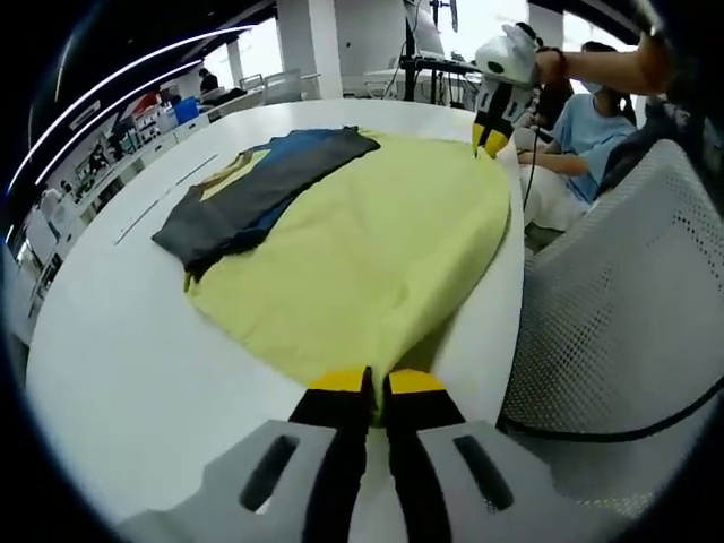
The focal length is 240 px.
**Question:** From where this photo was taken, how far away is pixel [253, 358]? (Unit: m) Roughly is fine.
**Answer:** It's about 0.13 m away.

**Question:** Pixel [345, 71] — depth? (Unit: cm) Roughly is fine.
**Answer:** I'd say 371 cm.

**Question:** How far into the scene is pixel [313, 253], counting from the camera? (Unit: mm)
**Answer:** The depth is 180 mm.

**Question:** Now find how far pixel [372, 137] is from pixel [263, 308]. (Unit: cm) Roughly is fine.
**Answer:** Best guess: 31 cm.

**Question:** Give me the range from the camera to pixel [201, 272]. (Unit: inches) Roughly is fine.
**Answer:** Roughly 7 in from the viewpoint.

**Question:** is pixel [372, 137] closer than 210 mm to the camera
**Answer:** No

